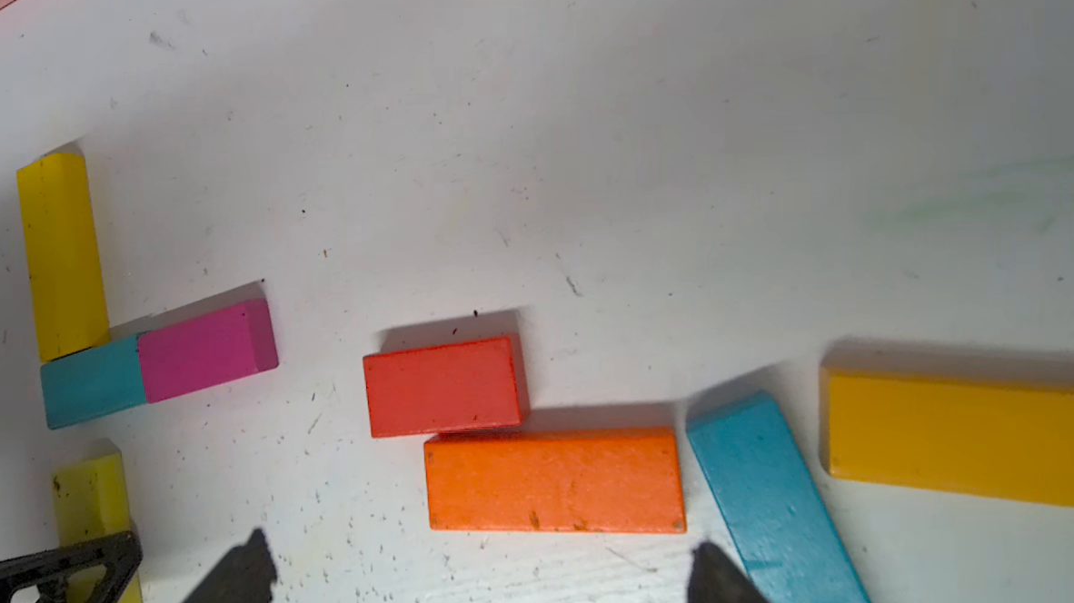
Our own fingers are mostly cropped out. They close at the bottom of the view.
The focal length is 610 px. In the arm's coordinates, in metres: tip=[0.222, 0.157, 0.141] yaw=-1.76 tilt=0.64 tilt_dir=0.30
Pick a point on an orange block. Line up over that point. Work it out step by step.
Orange block: pixel (555, 479)
Where the gripper would land: (587, 415)
Offset right in the image ≈ -0.009 m
Offset up in the image ≈ -0.019 m
Image right, in the arm's axes = (cos(yaw), sin(yaw)) = (cos(-1.76), sin(-1.76)) = (-0.188, -0.982)
Image up, in the arm's axes = (-sin(yaw), cos(yaw)) = (0.982, -0.188)
Move = offset right × image right + offset up × image up = -0.009 × (-0.188, -0.982) + (-0.019) × (0.982, -0.188) = (-0.017, 0.012) m
Goal = tip + move = (0.222, 0.157) + (-0.017, 0.012) = (0.205, 0.169) m
Distance to move = √((-0.017)² + 0.012²) = 0.021 m
Lined up before the move (within 0.02 m)? 0.021 ≥ 0.02, so no
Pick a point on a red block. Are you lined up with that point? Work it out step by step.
Red block: pixel (442, 386)
Where the gripper would land: (587, 415)
Offset right in the image ≈ -0.051 m
Offset up in the image ≈ 0.009 m
Image right, in the arm's axes = (cos(yaw), sin(yaw)) = (cos(-1.76), sin(-1.76)) = (-0.188, -0.982)
Image up, in the arm's axes = (-sin(yaw), cos(yaw)) = (0.982, -0.188)
Move = offset right × image right + offset up × image up = -0.051 × (-0.188, -0.982) + 0.009 × (0.982, -0.188) = (0.018, 0.048) m
Goal = tip + move = (0.222, 0.157) + (0.018, 0.048) = (0.240, 0.205) m
Distance to move = √(0.018² + 0.048²) = 0.051 m
Lined up (within 0.02 m)? 0.051 ≥ 0.02, so no
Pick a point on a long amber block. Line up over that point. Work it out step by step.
Long amber block: pixel (1025, 448)
Where the gripper would land: (587, 415)
Offset right in the image ≈ 0.123 m
Offset up in the image ≈ 0.002 m
Image right, in the arm's axes = (cos(yaw), sin(yaw)) = (cos(-1.76), sin(-1.76)) = (-0.188, -0.982)
Image up, in the arm's axes = (-sin(yaw), cos(yaw)) = (0.982, -0.188)
Move = offset right × image right + offset up × image up = 0.123 × (-0.188, -0.982) + 0.002 × (0.982, -0.188) = (-0.021, -0.121) m
Goal = tip + move = (0.222, 0.157) + (-0.021, -0.121) = (0.201, 0.036) m
Distance to move = √((-0.021)² + (-0.121)²) = 0.123 m
Lined up before the move (within 0.02 m)? 0.123 ≥ 0.02, so no
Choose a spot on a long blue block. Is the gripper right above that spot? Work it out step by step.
Long blue block: pixel (800, 548)
Where the gripper would land: (587, 415)
Offset right in the image ≈ 0.066 m
Offset up in the image ≈ -0.031 m
Image right, in the arm's axes = (cos(yaw), sin(yaw)) = (cos(-1.76), sin(-1.76)) = (-0.188, -0.982)
Image up, in the arm's axes = (-sin(yaw), cos(yaw)) = (0.982, -0.188)
Move = offset right × image right + offset up × image up = 0.066 × (-0.188, -0.982) + (-0.031) × (0.982, -0.188) = (-0.043, -0.059) m
Goal = tip + move = (0.222, 0.157) + (-0.043, -0.059) = (0.179, 0.098) m
Distance to move = √((-0.043)² + (-0.059)²) = 0.073 m
Lined up (within 0.02 m)? 0.073 ≥ 0.02, so no
